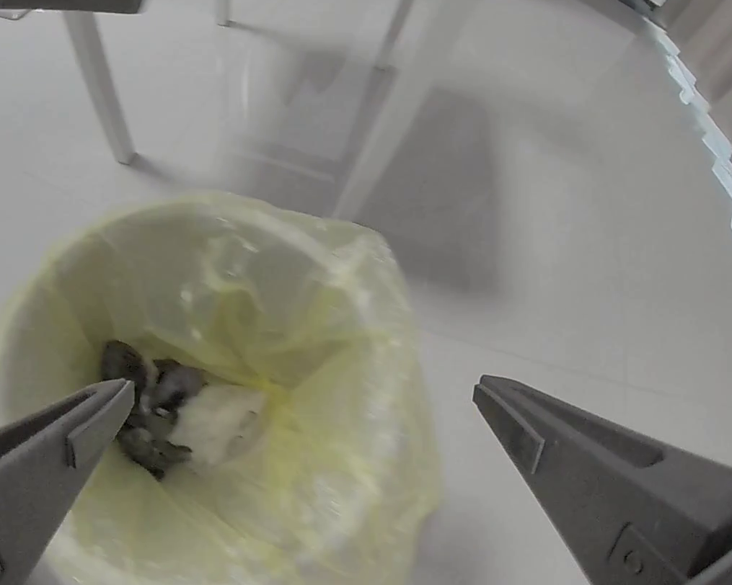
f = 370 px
> how much further is point (449,142) than point (65,176) from the cam
Use inches.
8.5 inches
> Range to point (479,145) (inches)?
25.2 inches
> Depth estimate for point (487,135), please. Use inches.
25.9 inches
> How far is point (40,69) from where the picture was taken (inches)?
16.7 inches
> Range to point (412,135) (inches)?
23.7 inches
> How far is point (367,104) from me, looking through this camera (inches)?
23.5 inches
